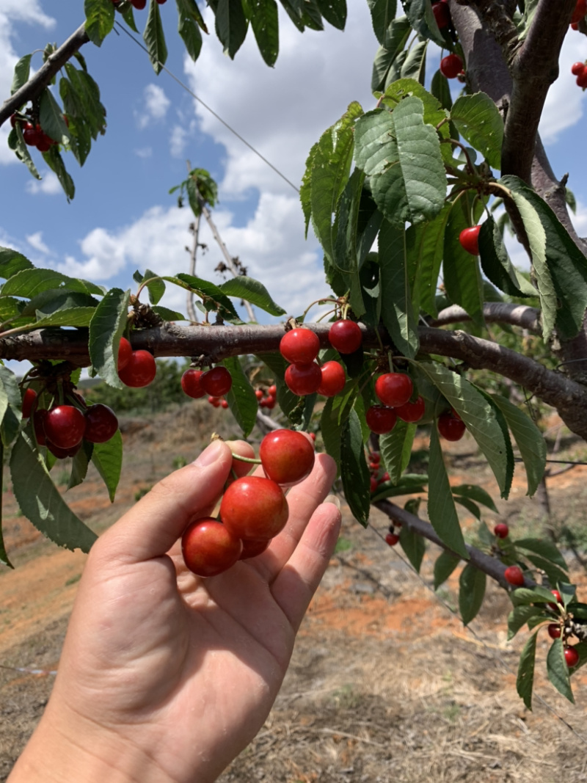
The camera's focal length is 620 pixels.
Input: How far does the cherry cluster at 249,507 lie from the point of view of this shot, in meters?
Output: 0.204
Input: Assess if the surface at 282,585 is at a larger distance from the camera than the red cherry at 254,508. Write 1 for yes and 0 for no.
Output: 1
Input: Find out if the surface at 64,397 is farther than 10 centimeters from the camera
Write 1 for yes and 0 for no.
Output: 1
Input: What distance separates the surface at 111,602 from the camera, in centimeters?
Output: 20.9
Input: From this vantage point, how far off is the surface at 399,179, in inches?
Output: 7.1
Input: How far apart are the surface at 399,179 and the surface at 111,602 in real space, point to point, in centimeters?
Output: 16.4
